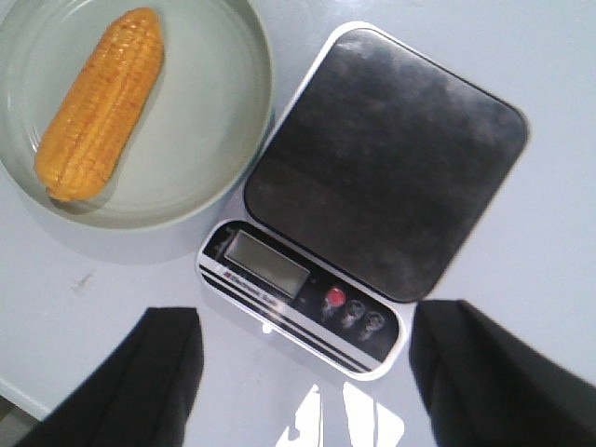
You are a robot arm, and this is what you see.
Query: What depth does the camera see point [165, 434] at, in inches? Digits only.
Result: 3.3
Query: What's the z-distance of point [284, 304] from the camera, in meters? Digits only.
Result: 0.300
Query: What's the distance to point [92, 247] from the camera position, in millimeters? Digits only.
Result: 332
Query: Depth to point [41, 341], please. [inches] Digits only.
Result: 13.0
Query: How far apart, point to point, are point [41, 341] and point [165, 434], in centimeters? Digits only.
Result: 29.6
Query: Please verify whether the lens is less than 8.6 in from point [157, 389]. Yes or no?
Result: Yes.
